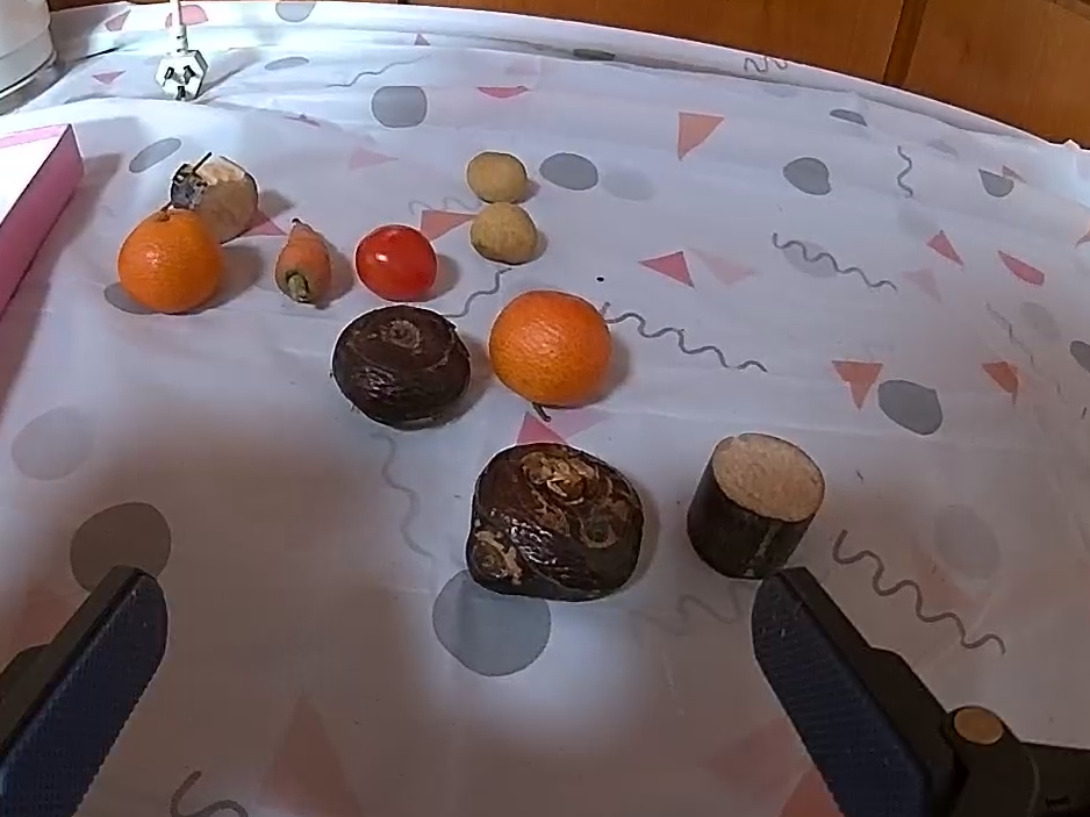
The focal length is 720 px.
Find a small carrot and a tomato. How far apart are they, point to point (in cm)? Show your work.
Small carrot: at (301, 273), depth ≈ 26.0 cm
Tomato: at (399, 263), depth ≈ 26.5 cm
Difference across the image ≈ 3.6 cm
Depth difference = 26.5 - 26.0 = 0.5 cm
Total distance = sqrt(difference across the image^2 + depth difference^2) = sqrt(3.6^2 + 0.5^2) = 3.6 cm
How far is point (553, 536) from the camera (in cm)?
17.2
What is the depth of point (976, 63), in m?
0.430
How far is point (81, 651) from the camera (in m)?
0.078
